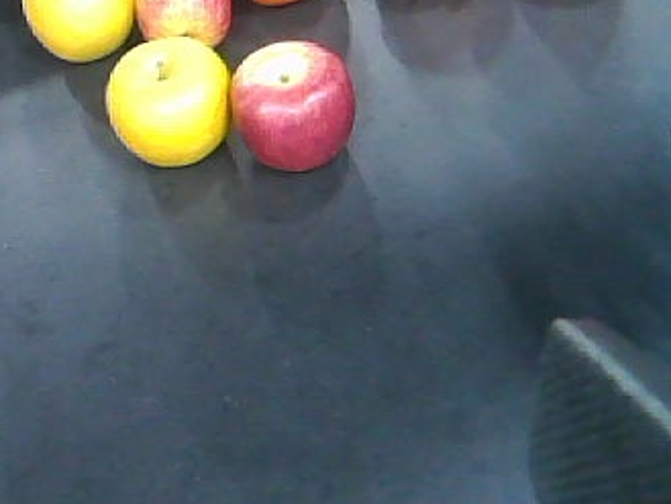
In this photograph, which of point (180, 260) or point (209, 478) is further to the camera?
point (180, 260)

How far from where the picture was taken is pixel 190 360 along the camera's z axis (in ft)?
1.864

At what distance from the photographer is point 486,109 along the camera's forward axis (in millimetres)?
666

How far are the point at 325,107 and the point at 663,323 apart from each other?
0.714ft

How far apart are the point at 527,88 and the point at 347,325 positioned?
0.704ft

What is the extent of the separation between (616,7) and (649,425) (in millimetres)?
662

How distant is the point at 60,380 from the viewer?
1.856ft

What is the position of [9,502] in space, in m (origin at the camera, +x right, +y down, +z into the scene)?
(-0.168, 0.129, 0.524)

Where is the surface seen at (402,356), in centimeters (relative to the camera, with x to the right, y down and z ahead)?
(3.5, 5.5, 56.3)

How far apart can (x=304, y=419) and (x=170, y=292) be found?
11.5 centimetres

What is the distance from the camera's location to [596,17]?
709 millimetres

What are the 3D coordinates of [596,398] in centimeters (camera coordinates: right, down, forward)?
(2.6, 1.5, 10.9)

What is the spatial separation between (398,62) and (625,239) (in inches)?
7.77

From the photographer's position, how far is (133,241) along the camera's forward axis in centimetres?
62.1

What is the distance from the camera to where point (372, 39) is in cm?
71.4

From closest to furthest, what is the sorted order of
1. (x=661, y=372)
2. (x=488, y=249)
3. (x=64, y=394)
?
(x=661, y=372), (x=64, y=394), (x=488, y=249)

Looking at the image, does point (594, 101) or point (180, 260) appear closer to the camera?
point (180, 260)

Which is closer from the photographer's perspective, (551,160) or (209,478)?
(209,478)

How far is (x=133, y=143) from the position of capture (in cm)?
62.6

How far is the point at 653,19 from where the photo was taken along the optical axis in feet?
2.309

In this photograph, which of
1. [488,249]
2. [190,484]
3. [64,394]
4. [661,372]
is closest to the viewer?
[661,372]

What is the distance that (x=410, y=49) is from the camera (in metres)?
0.705

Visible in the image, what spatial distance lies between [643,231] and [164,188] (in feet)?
0.943
